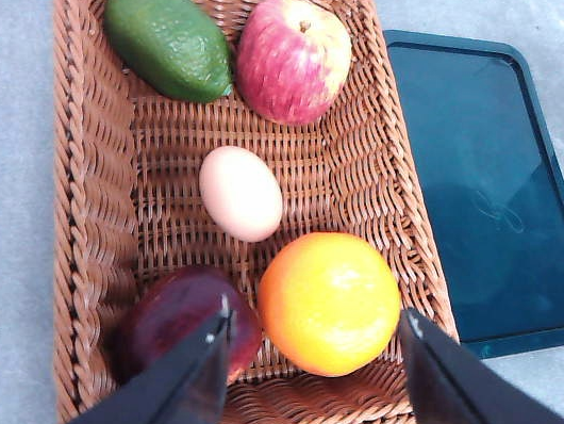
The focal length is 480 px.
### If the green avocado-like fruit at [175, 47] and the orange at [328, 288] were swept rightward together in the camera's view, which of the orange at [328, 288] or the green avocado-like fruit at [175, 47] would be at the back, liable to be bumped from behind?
the green avocado-like fruit

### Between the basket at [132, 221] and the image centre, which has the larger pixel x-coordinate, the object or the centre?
the centre

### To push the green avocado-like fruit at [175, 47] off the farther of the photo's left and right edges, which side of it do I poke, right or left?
left

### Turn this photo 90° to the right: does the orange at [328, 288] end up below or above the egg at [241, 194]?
below

